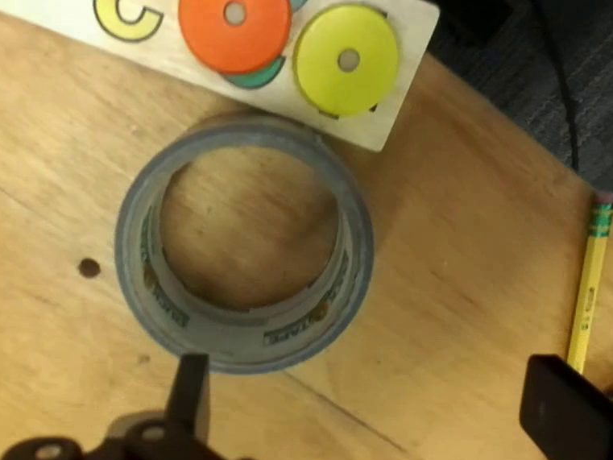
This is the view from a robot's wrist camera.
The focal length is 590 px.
### Quick one: tapping the pencil @ column 599, row 224 to move it farther from the tape @ column 259, row 339. right or left side, as seen in the image?
Left

### Using top-left origin pixel coordinates, which of the pencil @ column 599, row 224 or the tape @ column 259, row 339 has the maximum vertical coordinate?
The tape

### In the camera image, the pencil @ column 599, row 224 is present on which side of the tape @ column 259, row 339: left or right?
Right

